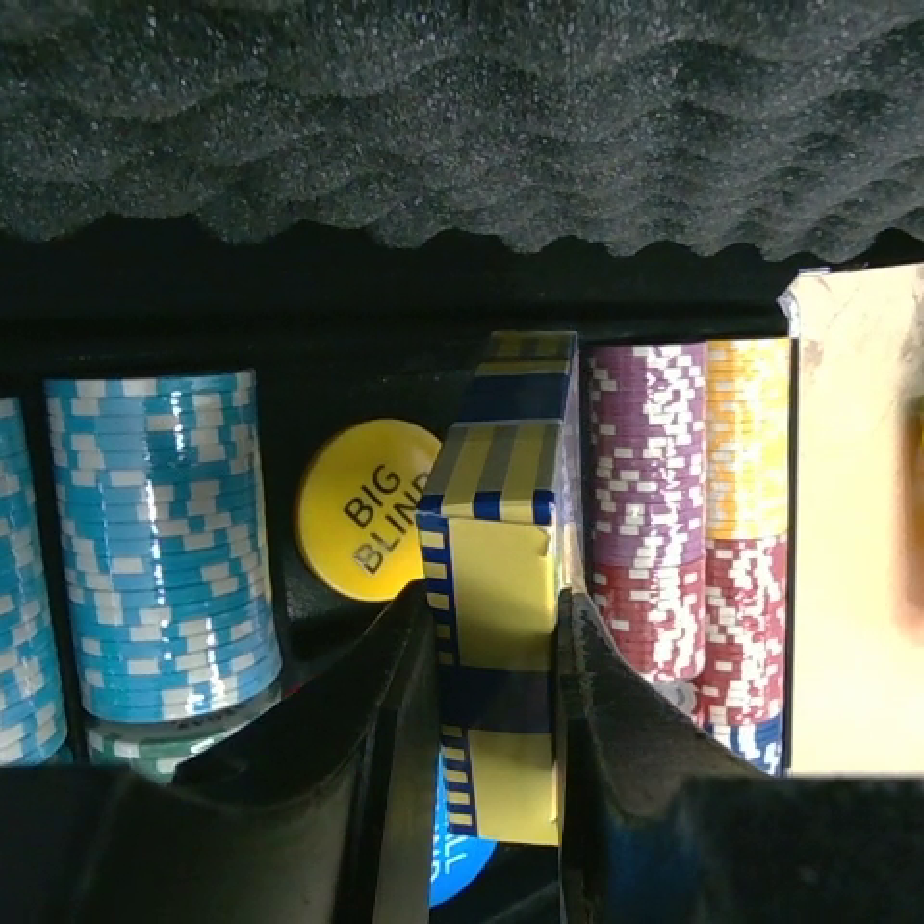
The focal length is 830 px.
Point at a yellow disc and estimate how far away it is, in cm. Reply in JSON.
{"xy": [364, 480], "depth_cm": 22.0}
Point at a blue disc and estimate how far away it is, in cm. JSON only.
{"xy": [137, 385], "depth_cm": 15.1}
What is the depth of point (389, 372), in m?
0.216
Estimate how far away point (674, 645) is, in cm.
25.7
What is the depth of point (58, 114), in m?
0.105
